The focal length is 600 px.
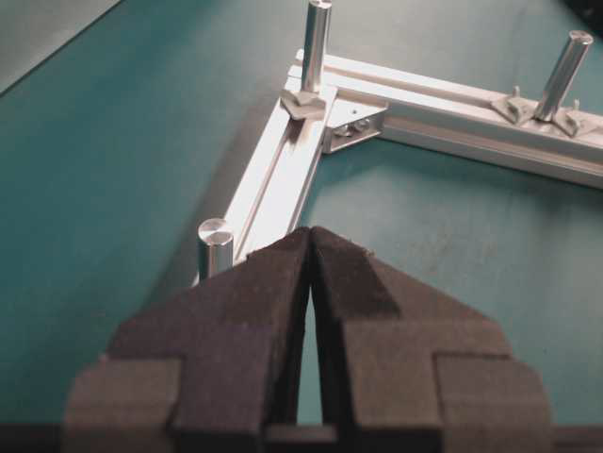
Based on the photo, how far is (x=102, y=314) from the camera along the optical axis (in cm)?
26.3

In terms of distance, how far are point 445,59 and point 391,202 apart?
0.162m

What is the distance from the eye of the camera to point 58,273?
0.275 meters

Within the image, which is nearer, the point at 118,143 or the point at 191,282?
the point at 191,282

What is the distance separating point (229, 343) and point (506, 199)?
11.54 inches

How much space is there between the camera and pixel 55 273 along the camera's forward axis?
27.5 cm

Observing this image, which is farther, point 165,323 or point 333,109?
point 333,109

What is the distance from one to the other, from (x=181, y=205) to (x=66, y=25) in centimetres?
19.1

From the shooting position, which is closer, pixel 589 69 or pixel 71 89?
pixel 71 89

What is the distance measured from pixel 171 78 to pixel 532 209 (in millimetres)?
234

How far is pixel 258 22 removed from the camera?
44.4 cm

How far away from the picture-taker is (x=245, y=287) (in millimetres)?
97

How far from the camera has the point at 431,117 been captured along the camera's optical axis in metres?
0.350

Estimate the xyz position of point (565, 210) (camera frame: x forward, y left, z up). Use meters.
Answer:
(0.335, -0.154, 0.007)

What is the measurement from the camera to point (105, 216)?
0.301 meters

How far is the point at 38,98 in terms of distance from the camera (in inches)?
14.14

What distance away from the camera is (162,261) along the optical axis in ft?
0.937

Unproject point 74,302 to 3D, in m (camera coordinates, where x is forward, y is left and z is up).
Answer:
(0.266, 0.096, -0.035)

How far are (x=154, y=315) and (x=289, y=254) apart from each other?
0.039 metres

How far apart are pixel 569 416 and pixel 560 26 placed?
35.3 centimetres

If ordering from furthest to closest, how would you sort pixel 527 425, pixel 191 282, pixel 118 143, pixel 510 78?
pixel 510 78 → pixel 118 143 → pixel 191 282 → pixel 527 425

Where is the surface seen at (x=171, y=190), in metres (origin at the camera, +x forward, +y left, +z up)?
(0.318, 0.064, 0.017)

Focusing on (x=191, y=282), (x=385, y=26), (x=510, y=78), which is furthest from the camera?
(x=385, y=26)
